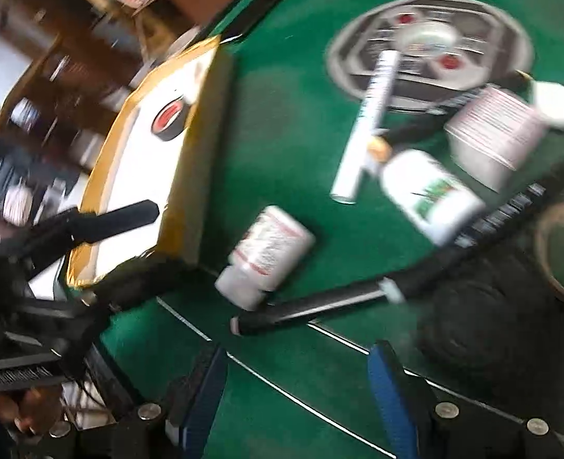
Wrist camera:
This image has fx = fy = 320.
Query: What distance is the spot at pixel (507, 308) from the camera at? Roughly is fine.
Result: 11 cm
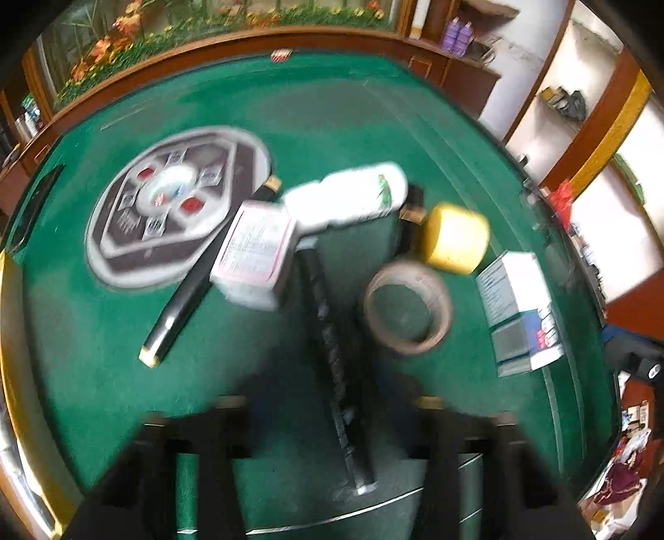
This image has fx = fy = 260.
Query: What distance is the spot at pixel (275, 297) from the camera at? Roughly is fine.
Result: 13 cm
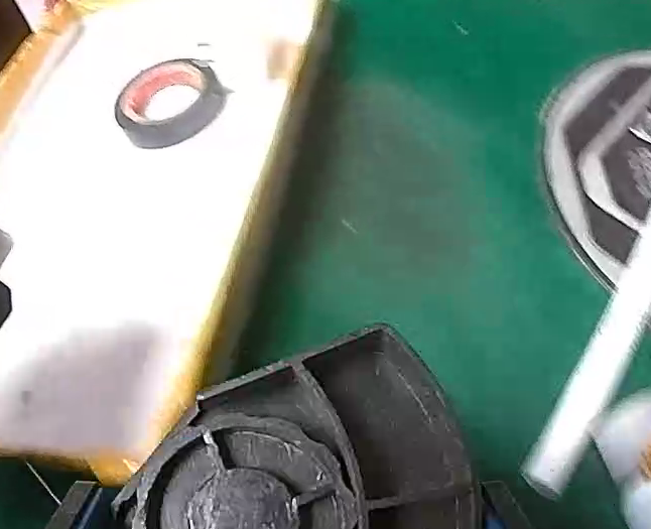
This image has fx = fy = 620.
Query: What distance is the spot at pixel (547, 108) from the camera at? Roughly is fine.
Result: 29 cm
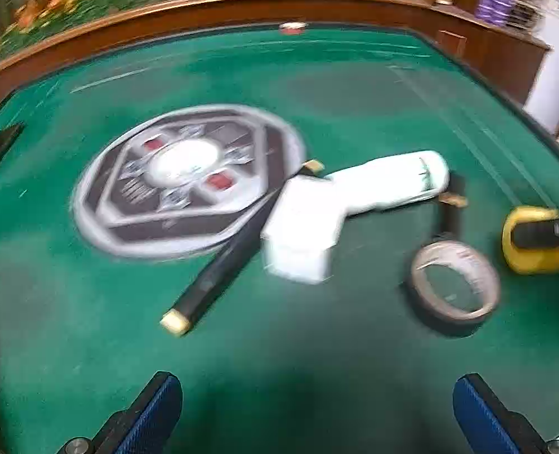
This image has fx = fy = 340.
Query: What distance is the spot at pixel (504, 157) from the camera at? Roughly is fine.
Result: 28 cm
